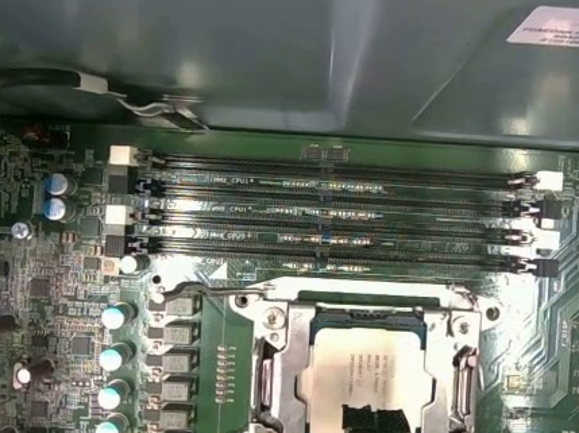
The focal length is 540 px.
direct distance the spot at pixel column 475, row 154–the cpu near column 363, row 363 (centimetres) = 9
estimated 3D distance, the spot at pixel column 62, row 358 to the spot at pixel column 432, row 223 (centimetres) = 15
spatial distance the spot at pixel column 253, row 328 to the spot at pixel column 130, row 50 (centimetres) = 11
distance camera to the cpu near column 363, row 363 (centimetres) = 19
camera depth of the spot at pixel column 188, row 135 (centimetres) = 21
the spot at pixel column 188, row 135 → the spot at pixel column 568, row 399 length (centimetres) = 18
